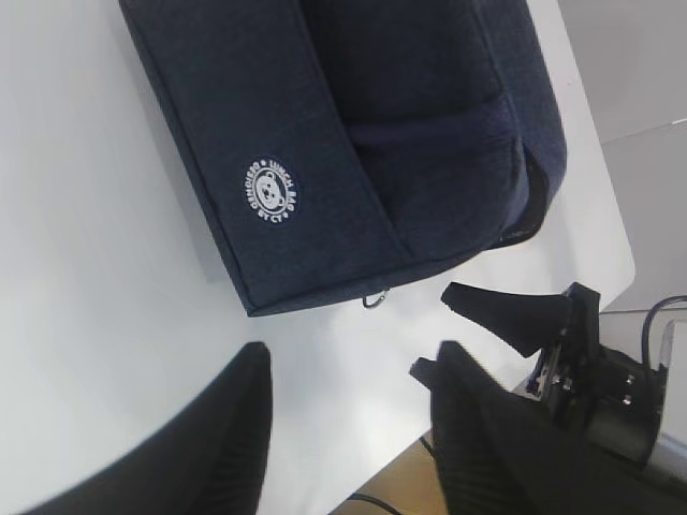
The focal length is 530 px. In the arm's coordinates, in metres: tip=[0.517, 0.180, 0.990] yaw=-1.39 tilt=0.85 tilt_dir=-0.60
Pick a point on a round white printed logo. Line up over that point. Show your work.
Round white printed logo: at (271, 192)
Where the gripper would land: (89, 358)
Gap right in the image ≈ 0.053 m
Gap up in the image ≈ 0.085 m
Image right, in the arm's axes = (cos(yaw), sin(yaw)) = (cos(-1.39), sin(-1.39)) = (0.180, -0.984)
Image up, in the arm's axes = (-sin(yaw), cos(yaw)) = (0.984, 0.180)
Move = gap right · image right + gap up · image up = 0.053 · (0.180, -0.984) + 0.085 · (0.984, 0.180) = (0.093, -0.037) m
Goal = tip + move = (0.517, 0.180) + (0.093, -0.037) = (0.610, 0.143) m
Distance to move = √(0.093² + (-0.037)²) = 0.100 m
Lined up to begin with (within 0.02 m)? 0.100 ≥ 0.02, so no
